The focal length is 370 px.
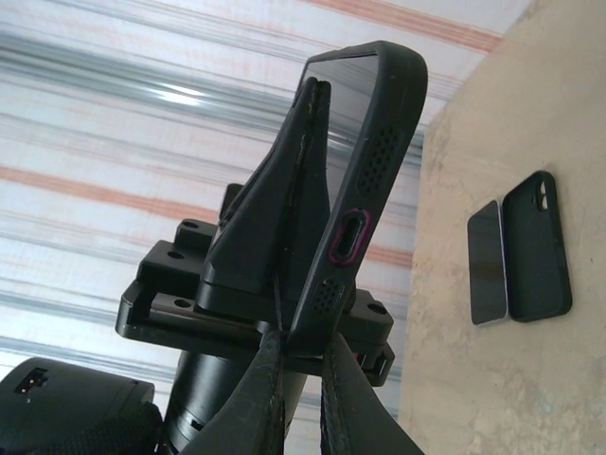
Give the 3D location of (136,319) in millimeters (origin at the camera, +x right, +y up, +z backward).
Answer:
(-55, -32, -125)

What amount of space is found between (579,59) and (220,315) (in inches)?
17.60

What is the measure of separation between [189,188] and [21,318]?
1.228 ft

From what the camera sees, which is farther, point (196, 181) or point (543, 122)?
point (196, 181)

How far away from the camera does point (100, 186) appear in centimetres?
73.6

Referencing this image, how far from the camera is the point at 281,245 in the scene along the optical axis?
5.03 inches

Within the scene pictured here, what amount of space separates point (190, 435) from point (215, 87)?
0.75m

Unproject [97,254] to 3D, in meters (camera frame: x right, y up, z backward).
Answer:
(-0.385, -0.055, -0.701)

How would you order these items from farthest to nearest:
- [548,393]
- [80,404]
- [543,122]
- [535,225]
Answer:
[543,122] > [535,225] > [548,393] > [80,404]

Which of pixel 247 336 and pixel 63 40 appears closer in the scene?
pixel 247 336

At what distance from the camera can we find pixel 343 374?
0.253 feet

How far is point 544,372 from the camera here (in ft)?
1.10

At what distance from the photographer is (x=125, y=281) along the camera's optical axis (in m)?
0.69

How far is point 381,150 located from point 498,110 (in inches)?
20.51

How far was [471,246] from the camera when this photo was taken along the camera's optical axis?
49.1 cm

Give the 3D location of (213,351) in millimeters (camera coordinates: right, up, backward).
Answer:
(-30, -43, -127)

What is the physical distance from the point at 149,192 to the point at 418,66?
74.5 centimetres

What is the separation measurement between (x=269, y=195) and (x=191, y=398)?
0.285 ft

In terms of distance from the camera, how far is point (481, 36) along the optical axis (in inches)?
21.68

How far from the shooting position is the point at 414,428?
55.5 cm

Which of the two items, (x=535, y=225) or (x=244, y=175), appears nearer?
(x=535, y=225)

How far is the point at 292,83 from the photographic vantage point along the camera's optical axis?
28.96 inches

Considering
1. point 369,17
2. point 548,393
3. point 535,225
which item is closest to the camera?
point 548,393
